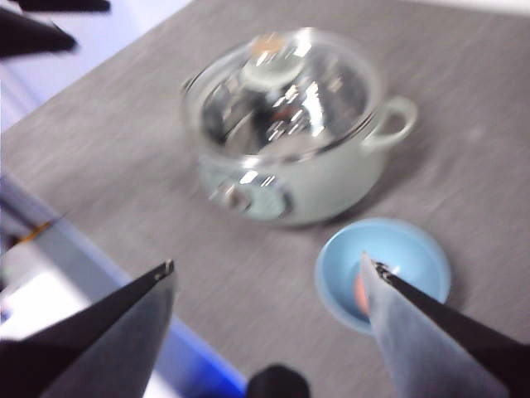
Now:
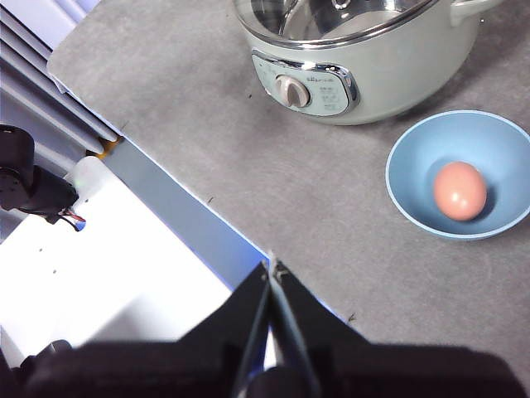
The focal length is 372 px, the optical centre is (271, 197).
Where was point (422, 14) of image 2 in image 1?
[342, 145]
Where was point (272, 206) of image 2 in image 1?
[211, 301]
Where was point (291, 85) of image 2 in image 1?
[233, 192]
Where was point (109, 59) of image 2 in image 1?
[55, 150]
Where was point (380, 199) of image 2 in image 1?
[312, 295]
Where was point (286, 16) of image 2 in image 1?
[232, 131]
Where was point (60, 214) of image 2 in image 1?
out of view
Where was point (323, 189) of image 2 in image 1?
[261, 285]
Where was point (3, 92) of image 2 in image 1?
out of view
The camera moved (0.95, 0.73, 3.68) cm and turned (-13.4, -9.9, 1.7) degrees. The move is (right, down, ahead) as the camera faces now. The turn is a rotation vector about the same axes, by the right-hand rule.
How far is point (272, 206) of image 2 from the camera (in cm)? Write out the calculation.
Match in image 1: (211, 301)
Lens distortion: small
Corrected for the turn = (211, 301) rotated by (13.4, 9.9, -1.7) degrees = (279, 211)
Parallax in x = 279 - 272 = 7 px, too small to triangulate
Estimated depth: about 42.9 cm
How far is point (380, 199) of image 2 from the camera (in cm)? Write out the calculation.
Match in image 1: (312, 295)
Lens distortion: small
Corrected for the turn = (312, 295) rotated by (13.4, 9.9, -1.7) degrees = (378, 205)
Parallax in y = 205 - 199 = 6 px, too small to triangulate
Estimated depth: about 38.8 cm
